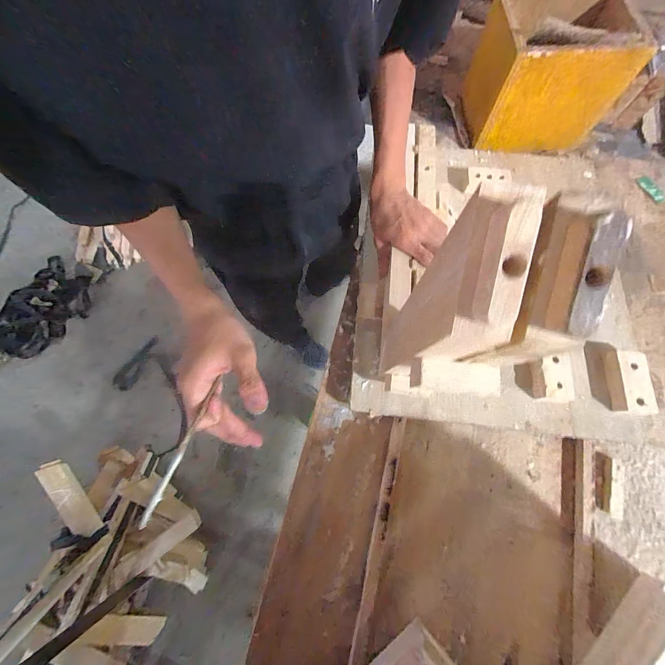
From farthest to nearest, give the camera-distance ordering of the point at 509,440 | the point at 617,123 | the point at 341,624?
the point at 617,123
the point at 509,440
the point at 341,624

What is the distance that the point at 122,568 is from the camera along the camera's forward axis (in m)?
0.860

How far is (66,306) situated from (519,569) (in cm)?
182.6

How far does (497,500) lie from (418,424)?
14.2cm

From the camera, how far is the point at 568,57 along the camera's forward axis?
0.452 m

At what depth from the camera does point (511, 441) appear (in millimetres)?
421

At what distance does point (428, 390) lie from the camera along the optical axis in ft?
1.176

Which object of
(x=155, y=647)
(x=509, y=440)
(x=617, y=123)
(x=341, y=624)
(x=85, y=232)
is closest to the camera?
(x=341, y=624)

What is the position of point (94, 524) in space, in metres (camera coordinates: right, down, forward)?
(-0.698, 0.562, 0.855)

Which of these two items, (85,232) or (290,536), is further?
(85,232)

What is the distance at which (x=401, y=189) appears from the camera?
1.347 feet

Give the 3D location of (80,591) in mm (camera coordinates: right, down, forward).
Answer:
(-674, 693, 781)

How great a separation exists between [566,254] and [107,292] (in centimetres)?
170.8

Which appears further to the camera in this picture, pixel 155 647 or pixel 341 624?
pixel 155 647

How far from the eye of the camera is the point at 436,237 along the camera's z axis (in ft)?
1.347

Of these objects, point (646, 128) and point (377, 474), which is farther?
point (646, 128)

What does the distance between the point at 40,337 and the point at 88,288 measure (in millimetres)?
284

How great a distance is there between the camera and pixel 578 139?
22.29 inches

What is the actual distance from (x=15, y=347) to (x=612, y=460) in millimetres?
1949

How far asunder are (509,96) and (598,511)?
25.73 inches

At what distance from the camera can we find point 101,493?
0.882 meters

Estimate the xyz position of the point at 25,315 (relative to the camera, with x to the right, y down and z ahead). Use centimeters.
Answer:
(-136.8, -7.5, 130.2)

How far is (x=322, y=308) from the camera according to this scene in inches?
51.87
